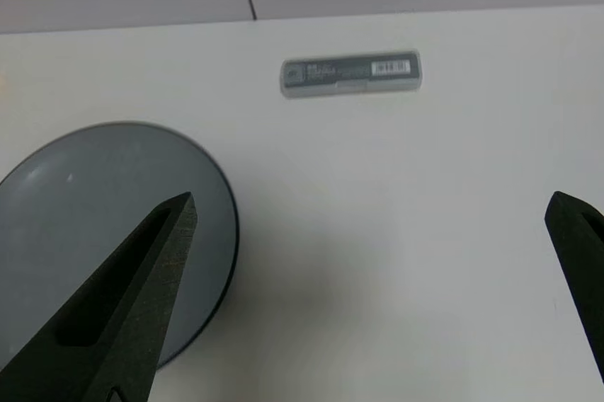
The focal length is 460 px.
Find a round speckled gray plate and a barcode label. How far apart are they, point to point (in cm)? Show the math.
Round speckled gray plate: pixel (76, 196), depth ~ 40.4 cm
Barcode label: pixel (384, 66), depth ~ 44.1 cm
Difference in the image plane ~ 30.3 cm
Depth difference = 44.1 - 40.4 = 3.7 cm
Distance = sqrt(difference in the image plane**2 + depth difference**2) = sqrt(30.3**2 + 3.7**2) = 30.5 cm
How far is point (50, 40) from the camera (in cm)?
49.5
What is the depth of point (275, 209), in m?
0.40
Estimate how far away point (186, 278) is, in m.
0.36
